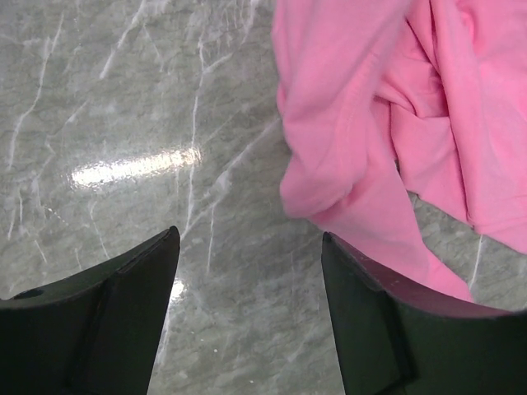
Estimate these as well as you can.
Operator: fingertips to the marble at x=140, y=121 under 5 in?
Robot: nope
